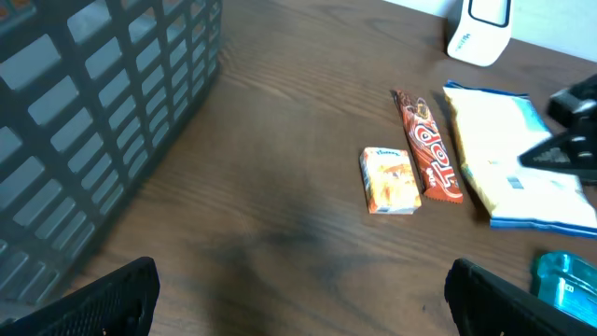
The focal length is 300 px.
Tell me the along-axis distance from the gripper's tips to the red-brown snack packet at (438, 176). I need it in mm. approximately 245 millimeters
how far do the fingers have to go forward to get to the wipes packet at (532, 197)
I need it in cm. approximately 22.7 centimeters
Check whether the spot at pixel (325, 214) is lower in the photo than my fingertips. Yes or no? no
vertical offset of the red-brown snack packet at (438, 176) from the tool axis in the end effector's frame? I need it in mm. 93 millimeters down
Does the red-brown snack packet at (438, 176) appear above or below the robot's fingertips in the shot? above
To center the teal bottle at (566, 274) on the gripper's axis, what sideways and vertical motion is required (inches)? 10.7 inches right, 6.3 inches down
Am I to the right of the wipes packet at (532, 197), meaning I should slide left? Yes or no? no
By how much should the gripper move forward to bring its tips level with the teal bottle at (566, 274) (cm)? approximately 15.7 centimeters
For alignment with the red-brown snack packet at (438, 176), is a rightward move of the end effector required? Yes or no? yes
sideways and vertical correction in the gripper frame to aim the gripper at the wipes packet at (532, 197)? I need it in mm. 269 millimeters right, 110 millimeters down
